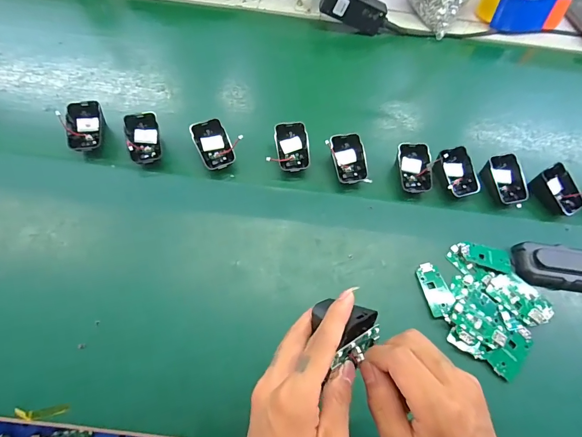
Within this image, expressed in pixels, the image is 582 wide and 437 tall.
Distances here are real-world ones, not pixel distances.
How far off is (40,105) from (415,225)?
0.578 meters

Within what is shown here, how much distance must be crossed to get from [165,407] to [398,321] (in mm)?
263

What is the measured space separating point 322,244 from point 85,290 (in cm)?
27.9

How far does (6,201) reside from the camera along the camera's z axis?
0.464m

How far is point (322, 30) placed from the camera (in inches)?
27.20

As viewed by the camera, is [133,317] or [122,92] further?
[122,92]

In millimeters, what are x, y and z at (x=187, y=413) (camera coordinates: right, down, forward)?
(-102, 193, 356)

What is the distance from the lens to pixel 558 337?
40.5 centimetres

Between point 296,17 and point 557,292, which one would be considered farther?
point 296,17

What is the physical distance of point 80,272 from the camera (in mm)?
417

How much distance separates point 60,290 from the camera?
408 millimetres

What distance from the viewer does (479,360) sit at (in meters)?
0.387

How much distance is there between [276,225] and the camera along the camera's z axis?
1.495 ft

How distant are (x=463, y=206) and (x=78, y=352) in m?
0.507

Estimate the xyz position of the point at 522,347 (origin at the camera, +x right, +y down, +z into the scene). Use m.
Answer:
(0.264, 0.147, 0.395)

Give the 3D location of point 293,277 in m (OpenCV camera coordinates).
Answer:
(0.004, 0.071, 0.429)

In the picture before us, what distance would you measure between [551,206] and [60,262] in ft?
2.077

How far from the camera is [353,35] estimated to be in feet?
2.241

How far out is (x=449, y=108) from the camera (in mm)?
822

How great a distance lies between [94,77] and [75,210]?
254 millimetres

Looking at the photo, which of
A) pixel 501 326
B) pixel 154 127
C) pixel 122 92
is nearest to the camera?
pixel 501 326

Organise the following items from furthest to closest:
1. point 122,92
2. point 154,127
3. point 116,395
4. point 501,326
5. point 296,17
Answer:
point 296,17
point 122,92
point 154,127
point 501,326
point 116,395
